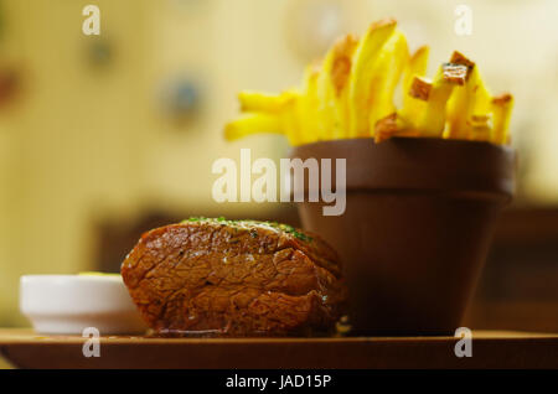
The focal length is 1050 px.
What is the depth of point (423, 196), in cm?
48.3
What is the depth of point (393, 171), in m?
0.48
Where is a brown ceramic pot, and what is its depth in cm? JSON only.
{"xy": [413, 226], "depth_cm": 48.6}
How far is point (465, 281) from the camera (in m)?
0.50
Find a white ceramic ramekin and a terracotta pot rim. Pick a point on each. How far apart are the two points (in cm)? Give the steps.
White ceramic ramekin: pixel (78, 305), depth ≈ 49.8 cm
Terracotta pot rim: pixel (422, 165), depth ≈ 47.9 cm
Offset across the image ≈ 17.3 cm
Depth offset = 49.8 - 47.9 = 1.9 cm
Distance = sqrt(offset across the image^2 + depth offset^2) = sqrt(17.3^2 + 1.9^2) = 17.4 cm
